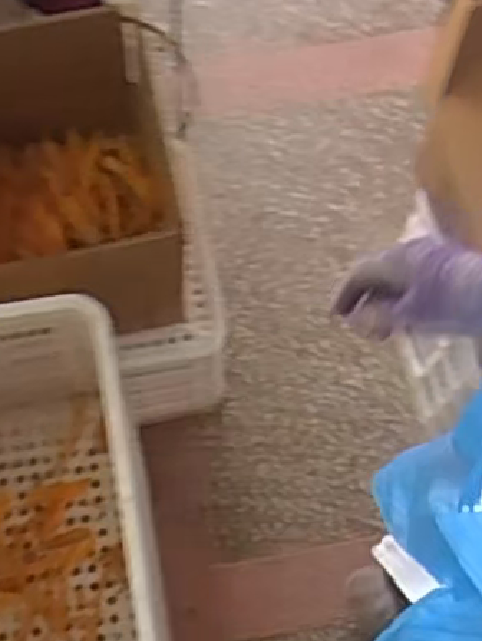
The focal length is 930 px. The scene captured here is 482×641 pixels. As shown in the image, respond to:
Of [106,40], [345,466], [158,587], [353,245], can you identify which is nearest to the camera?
[158,587]

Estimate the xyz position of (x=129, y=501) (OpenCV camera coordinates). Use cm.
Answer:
(-10.8, 17.5, 88.5)

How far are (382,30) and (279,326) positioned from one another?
2.414ft

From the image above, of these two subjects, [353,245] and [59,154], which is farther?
[353,245]

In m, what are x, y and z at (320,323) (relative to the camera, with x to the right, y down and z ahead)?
(0.139, 0.006, 1.645)

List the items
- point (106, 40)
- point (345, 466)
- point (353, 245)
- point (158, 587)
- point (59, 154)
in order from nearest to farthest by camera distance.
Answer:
point (158, 587)
point (106, 40)
point (59, 154)
point (345, 466)
point (353, 245)

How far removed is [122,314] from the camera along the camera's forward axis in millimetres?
1245

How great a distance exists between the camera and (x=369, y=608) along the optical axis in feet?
4.59

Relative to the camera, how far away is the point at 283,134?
1824mm

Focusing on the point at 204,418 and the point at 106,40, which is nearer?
the point at 106,40

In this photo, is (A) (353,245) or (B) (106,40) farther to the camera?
(A) (353,245)

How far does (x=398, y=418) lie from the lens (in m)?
1.58

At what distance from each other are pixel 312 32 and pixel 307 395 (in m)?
0.82

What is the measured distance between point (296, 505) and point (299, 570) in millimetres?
104

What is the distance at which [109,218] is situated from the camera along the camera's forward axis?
4.231 feet

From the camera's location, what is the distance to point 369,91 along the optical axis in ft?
6.22

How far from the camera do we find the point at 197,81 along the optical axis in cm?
184.9

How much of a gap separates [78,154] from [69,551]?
22.13 inches

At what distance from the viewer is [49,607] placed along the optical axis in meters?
1.13

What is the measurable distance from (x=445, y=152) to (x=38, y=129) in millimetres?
555

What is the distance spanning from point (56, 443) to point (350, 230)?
759 millimetres

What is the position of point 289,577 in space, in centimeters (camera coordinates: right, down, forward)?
(7.6, 40.7, 145.4)

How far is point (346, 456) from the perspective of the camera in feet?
5.06
